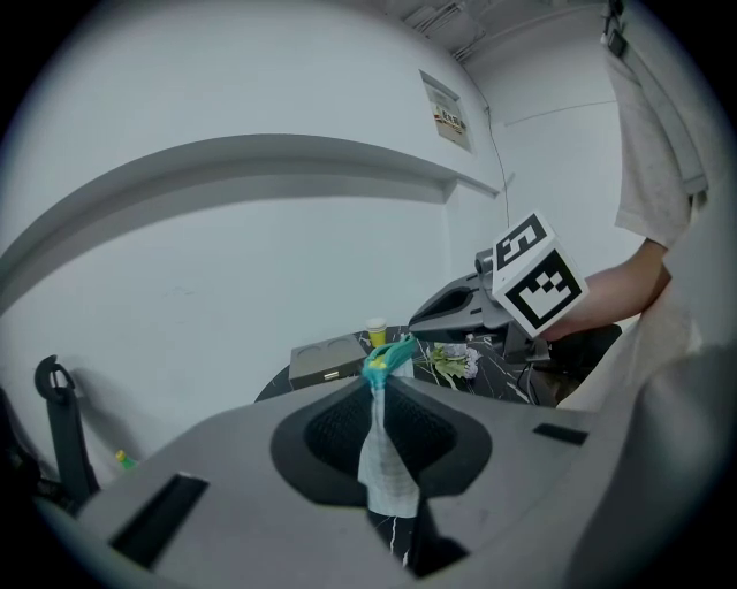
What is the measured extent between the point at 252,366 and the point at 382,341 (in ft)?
1.684

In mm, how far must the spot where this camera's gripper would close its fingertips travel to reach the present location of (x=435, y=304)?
140

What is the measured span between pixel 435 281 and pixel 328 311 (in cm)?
68.2

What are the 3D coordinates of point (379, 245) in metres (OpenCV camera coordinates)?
(0.034, -0.221, 0.792)

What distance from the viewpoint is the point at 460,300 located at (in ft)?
0.696

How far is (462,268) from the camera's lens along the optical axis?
1074mm

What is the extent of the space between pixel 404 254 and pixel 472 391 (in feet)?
2.251

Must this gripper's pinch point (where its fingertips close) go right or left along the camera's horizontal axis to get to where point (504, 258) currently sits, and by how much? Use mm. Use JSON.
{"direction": "right", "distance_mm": 107}

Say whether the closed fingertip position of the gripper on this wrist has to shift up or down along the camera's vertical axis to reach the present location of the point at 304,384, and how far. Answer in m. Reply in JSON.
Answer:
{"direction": "down", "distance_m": 0.210}

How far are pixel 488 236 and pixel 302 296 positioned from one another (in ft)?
4.566

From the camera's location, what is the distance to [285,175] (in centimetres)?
53.8

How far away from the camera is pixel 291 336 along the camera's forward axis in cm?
63.3

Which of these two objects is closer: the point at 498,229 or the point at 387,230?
the point at 387,230

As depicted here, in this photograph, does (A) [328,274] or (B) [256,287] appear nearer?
(B) [256,287]

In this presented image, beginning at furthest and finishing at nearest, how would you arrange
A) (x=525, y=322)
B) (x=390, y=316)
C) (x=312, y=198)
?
(x=390, y=316) → (x=312, y=198) → (x=525, y=322)

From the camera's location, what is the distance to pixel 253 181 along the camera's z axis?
487 millimetres

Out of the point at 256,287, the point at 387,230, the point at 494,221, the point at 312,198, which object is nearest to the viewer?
the point at 256,287

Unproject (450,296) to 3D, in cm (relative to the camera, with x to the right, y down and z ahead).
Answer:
(10.2, 0.4, 21.4)

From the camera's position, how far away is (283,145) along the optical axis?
1.443 ft

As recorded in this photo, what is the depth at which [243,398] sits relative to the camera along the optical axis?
1.790ft

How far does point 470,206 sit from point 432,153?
0.488m

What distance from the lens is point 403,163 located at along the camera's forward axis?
0.715 metres

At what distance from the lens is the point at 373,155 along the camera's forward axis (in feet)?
2.035

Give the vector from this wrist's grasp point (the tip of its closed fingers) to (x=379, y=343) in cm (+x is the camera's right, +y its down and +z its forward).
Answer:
(2.0, 13.7, 52.6)

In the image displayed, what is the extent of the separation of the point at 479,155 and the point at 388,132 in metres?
0.898

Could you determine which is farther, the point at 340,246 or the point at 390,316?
the point at 390,316

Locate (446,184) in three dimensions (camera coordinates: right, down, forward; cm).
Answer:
(47.5, -69.6, 96.1)
